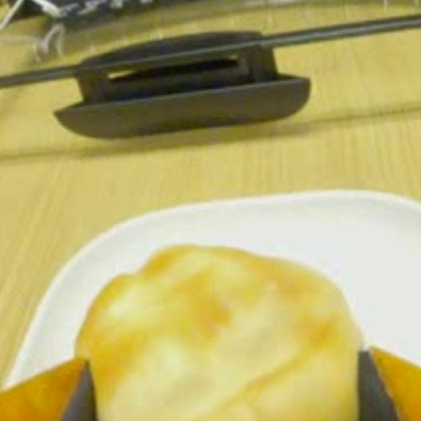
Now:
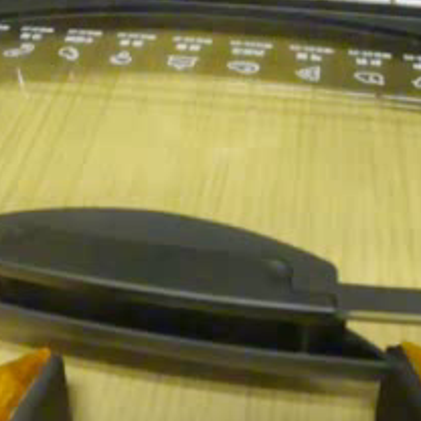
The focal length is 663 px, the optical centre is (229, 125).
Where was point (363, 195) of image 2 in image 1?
[310, 50]
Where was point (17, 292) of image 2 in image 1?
[109, 96]
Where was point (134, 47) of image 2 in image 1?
[162, 17]
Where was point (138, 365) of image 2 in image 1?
[185, 142]
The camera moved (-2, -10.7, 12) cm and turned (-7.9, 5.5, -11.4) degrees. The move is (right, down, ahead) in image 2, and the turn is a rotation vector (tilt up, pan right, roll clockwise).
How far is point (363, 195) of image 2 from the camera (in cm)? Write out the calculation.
In image 1: (310, 50)
Lens distortion: too large to triangulate
Estimated depth ≈ 20.3 cm
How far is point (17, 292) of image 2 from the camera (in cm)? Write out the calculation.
In image 1: (109, 96)
Lens distortion: too large to triangulate
Estimated depth ≈ 14.3 cm
